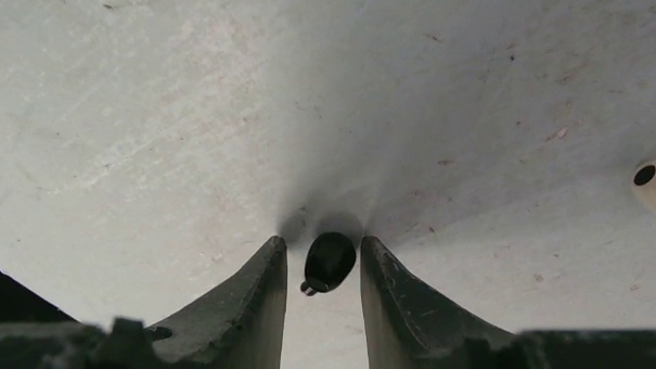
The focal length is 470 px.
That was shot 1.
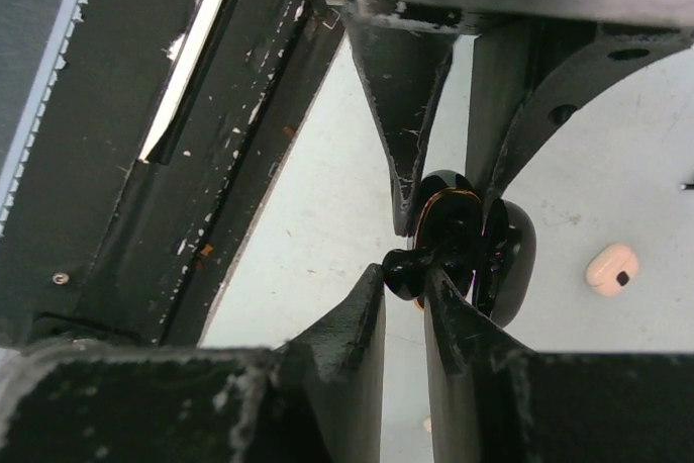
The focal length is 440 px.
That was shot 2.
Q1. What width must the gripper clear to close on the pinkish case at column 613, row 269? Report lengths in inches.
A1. 2.1 in

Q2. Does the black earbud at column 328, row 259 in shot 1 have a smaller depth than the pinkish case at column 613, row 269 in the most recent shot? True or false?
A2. true

